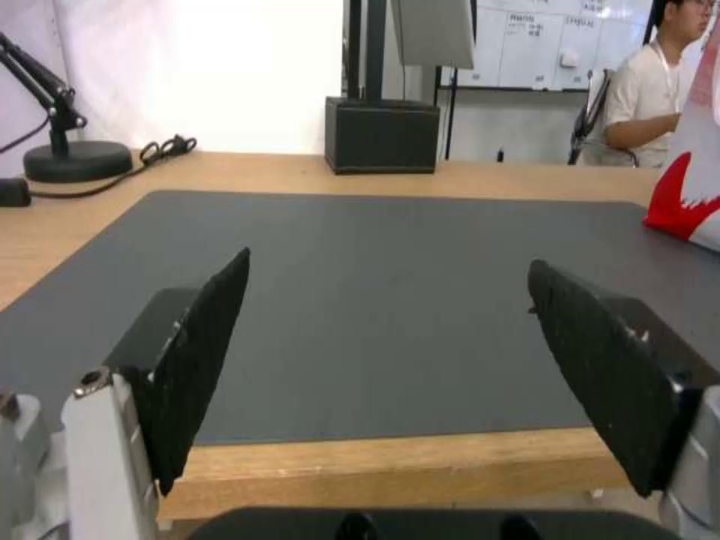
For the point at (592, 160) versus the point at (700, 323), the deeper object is the point at (592, 160).
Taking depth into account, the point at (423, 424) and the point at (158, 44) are 77 centimeters apart.
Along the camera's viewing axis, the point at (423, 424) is 23 centimeters out.
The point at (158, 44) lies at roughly 71 centimeters from the camera.
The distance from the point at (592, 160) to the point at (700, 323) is 202 centimeters.
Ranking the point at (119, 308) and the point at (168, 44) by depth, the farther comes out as the point at (168, 44).
